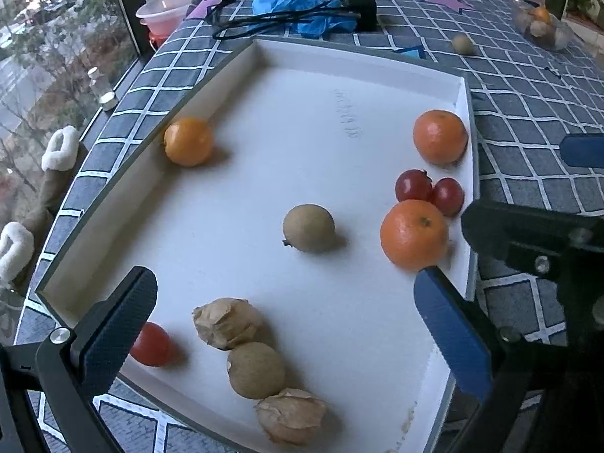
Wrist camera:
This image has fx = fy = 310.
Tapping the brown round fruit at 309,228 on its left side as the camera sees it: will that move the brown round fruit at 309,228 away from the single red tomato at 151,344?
yes
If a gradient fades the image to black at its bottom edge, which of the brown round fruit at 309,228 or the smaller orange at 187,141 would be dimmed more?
the brown round fruit
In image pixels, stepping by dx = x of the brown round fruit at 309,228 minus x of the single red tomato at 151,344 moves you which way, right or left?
right
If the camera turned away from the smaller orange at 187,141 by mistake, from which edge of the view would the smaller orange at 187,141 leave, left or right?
left
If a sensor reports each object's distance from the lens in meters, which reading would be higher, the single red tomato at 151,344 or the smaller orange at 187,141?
the smaller orange
